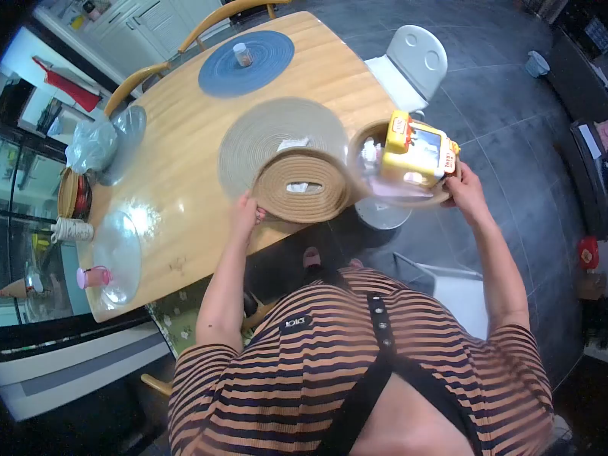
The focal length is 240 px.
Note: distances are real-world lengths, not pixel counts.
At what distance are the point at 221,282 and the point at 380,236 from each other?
1031 mm

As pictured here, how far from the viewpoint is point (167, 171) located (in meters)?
0.630

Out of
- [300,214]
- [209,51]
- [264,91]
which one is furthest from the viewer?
[209,51]

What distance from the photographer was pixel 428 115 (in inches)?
49.14

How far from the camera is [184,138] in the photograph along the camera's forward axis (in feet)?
2.064

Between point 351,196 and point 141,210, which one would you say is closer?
point 351,196

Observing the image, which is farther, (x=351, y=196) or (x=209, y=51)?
(x=209, y=51)

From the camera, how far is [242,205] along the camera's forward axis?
47.9 cm

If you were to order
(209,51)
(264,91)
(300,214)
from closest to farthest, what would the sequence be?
(300,214) → (264,91) → (209,51)

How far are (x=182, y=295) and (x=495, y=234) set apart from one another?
104.8 centimetres

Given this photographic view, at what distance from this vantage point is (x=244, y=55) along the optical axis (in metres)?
0.586

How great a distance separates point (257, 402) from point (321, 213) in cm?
41.6

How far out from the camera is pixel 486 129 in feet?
3.587

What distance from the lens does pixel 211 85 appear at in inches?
24.88

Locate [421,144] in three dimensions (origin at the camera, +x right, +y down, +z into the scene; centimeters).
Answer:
(18.6, -13.5, 32.3)

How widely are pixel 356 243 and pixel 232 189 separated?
820mm

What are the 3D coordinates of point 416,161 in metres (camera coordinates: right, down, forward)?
(0.172, -0.102, 0.321)

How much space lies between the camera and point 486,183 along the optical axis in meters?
1.131

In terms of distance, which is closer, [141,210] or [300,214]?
[300,214]

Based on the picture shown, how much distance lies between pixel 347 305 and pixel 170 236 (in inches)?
21.96

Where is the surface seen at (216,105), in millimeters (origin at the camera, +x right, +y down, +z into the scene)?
(-277, -380, 624)

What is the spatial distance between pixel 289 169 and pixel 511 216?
143.0 centimetres

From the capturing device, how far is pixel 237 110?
60.9 cm
